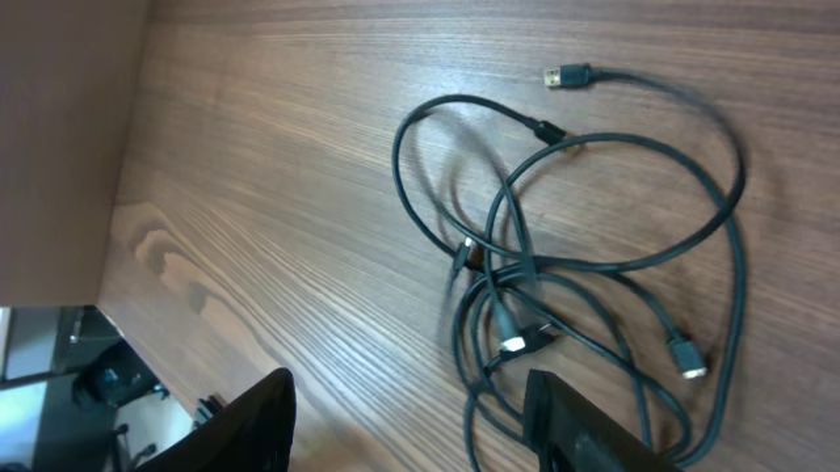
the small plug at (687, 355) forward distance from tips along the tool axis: 0.132 metres
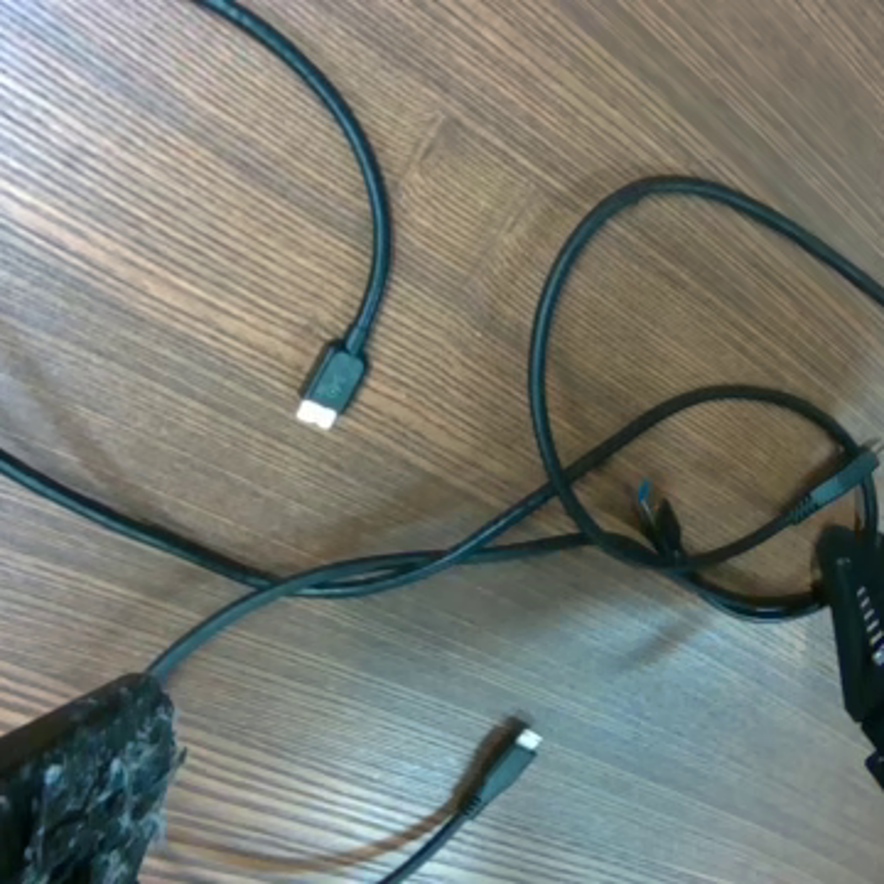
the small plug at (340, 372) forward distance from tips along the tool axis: 0.170 metres
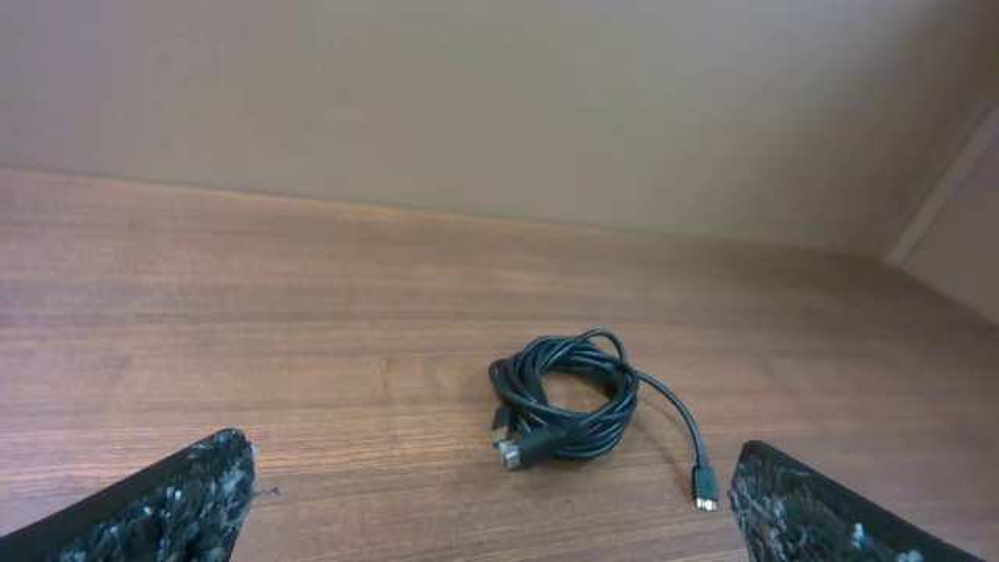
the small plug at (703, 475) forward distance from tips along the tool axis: 0.178 metres
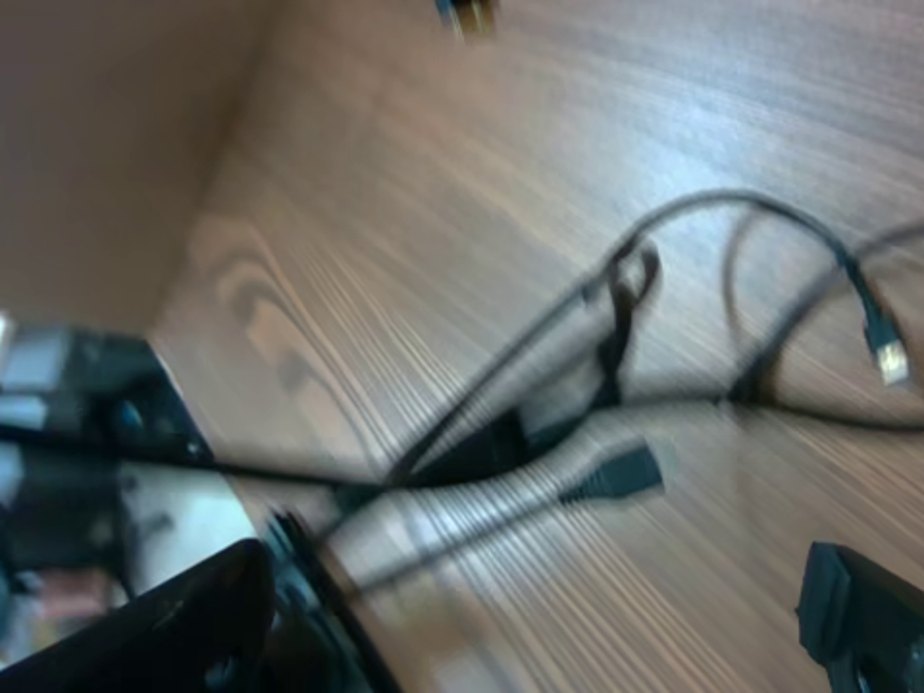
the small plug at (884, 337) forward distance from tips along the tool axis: 0.217 metres
